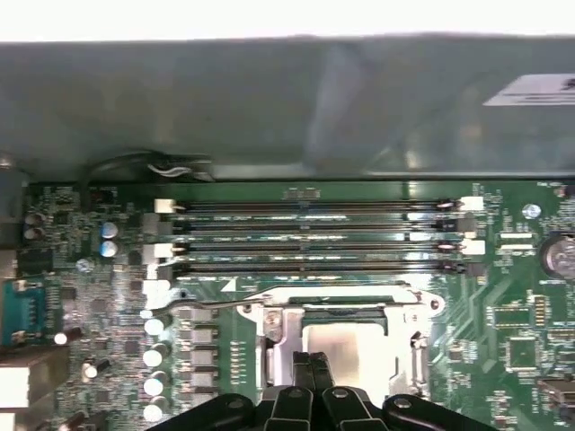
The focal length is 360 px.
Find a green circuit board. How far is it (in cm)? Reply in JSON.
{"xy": [503, 297], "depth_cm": 18.0}
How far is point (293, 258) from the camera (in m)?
0.179
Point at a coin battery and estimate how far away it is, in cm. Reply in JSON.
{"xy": [561, 256], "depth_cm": 17.5}
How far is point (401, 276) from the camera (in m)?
0.179
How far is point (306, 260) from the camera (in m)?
0.179
